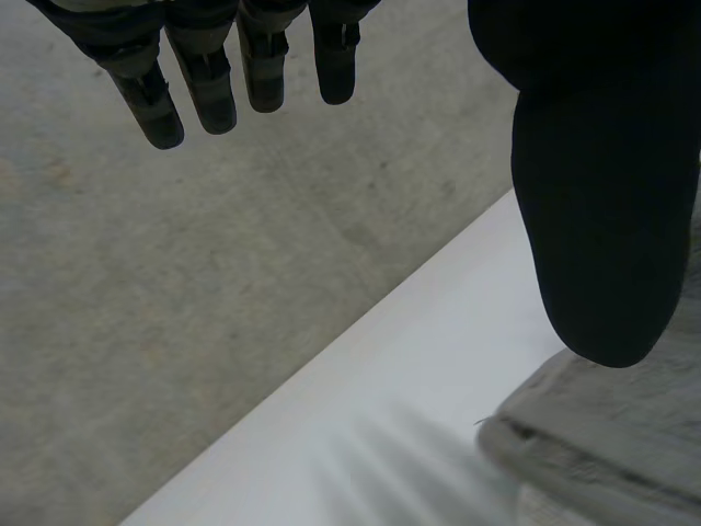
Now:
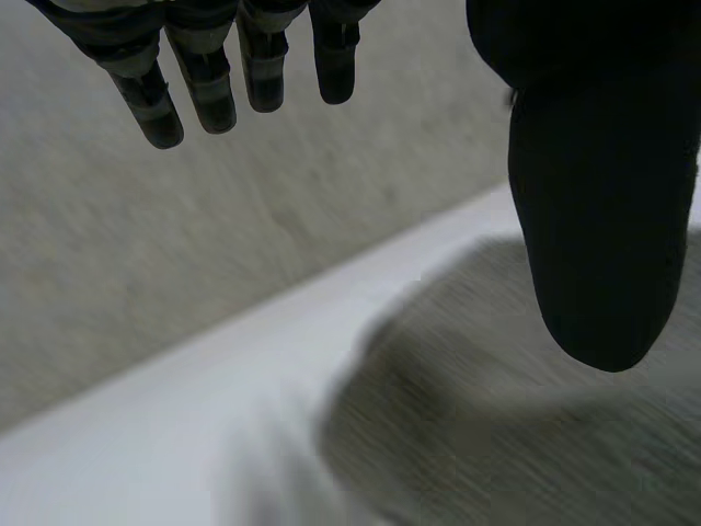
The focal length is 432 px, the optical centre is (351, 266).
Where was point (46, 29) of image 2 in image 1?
[108, 115]
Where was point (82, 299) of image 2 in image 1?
[191, 356]
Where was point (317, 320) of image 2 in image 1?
[424, 324]
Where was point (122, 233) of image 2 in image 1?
[212, 286]
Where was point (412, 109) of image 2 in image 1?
[449, 98]
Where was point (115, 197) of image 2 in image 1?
[199, 253]
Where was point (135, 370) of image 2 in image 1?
[253, 413]
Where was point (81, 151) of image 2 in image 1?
[160, 218]
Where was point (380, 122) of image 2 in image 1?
[422, 119]
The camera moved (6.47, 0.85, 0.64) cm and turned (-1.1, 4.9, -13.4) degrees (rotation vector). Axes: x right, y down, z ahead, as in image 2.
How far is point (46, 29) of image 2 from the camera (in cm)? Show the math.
Same point in image 1: (108, 115)
Lens distortion: small
With the camera's turn undone = (108, 115) rotated by (1.1, -4.9, 13.4) degrees = (101, 38)
Parallax in x = 101 - 46 = 55 px
Pixels from centre = 101 - 351 = -250 px
Depth = (focal length * move right - pixels from centre * move ahead) / parallax = (432 * 6.47 - (-250) * 0.64) / 55 = (2795.04 - (-160)) / 55 = 2955.04 / 55 = 53.7 cm
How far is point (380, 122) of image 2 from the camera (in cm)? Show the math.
Same point in image 1: (422, 119)
Lens distortion: small
With the camera's turn undone = (422, 119) rotated by (1.1, -4.9, 13.4) degrees = (418, 128)
Parallax in x = 418 - 380 = 38 px
Pixels from centre = 418 - 351 = 67 px
Depth = (focal length * move right - pixels from centre * move ahead) / parallax = (432 * 6.47 - 67 * 0.64) / 38 = (2795.04 - 42.88) / 38 = 2752.16 / 38 = 72.4 cm
